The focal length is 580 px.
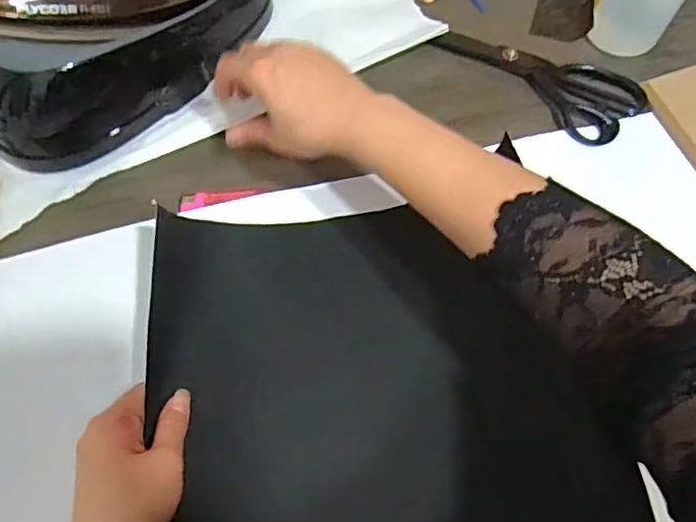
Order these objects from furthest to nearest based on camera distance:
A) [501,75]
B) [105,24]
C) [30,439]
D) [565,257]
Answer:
[501,75], [105,24], [30,439], [565,257]

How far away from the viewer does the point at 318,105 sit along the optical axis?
1.358 ft

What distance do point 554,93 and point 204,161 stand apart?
33.7cm

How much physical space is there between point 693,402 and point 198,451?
307 millimetres

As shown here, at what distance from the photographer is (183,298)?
16.58 inches

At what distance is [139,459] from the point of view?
0.346 meters

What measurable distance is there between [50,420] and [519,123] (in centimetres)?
48.5

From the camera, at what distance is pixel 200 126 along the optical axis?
543 mm

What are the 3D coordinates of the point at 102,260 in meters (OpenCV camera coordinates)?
(-0.203, 0.001, 0.479)

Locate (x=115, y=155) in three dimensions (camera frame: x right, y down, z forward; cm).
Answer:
(-21.2, -9.5, 53.3)

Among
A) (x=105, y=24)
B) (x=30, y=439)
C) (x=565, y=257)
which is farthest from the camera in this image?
(x=105, y=24)

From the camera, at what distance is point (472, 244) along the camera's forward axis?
1.186ft

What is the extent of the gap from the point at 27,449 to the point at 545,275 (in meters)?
0.391

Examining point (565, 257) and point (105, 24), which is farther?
point (105, 24)

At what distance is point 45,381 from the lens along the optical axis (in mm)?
445

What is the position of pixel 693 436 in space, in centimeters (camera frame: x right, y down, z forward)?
(15.0, 7.7, 25.1)

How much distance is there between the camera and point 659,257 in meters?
0.311

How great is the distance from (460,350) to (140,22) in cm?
37.5

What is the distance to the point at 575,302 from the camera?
324mm

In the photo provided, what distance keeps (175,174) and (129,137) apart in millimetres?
61

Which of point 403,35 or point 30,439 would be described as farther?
point 403,35

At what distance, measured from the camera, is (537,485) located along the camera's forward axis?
0.396m

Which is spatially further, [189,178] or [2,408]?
[189,178]
